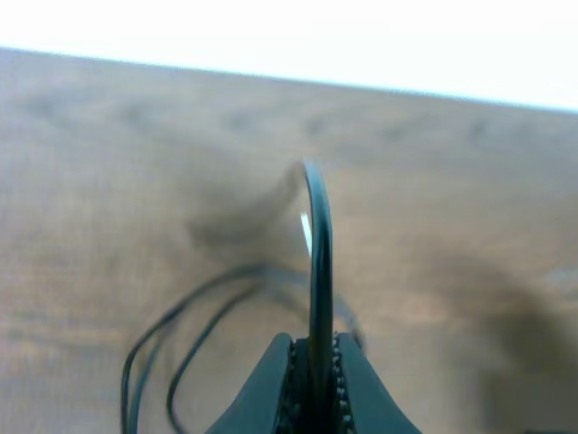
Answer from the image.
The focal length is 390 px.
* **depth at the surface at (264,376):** 7 centimeters
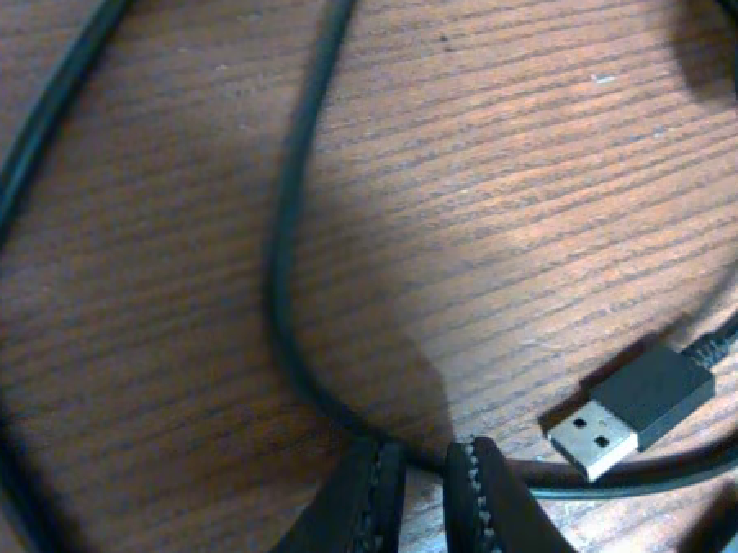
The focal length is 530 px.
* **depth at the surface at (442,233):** 11 centimeters
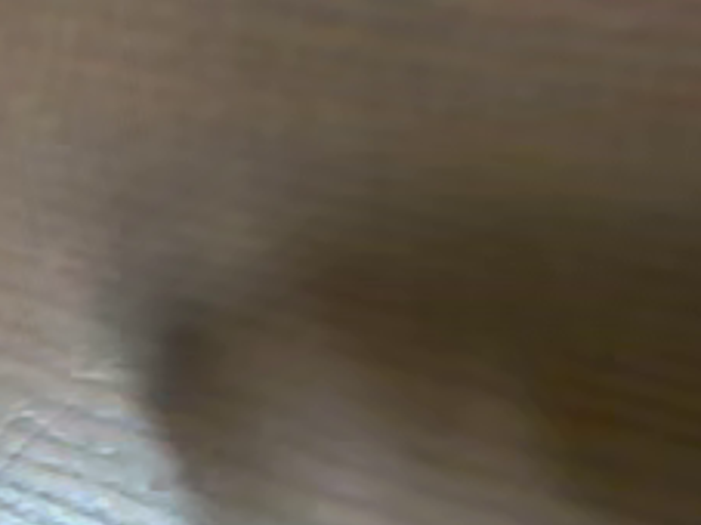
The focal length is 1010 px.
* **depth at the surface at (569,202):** 16 centimeters
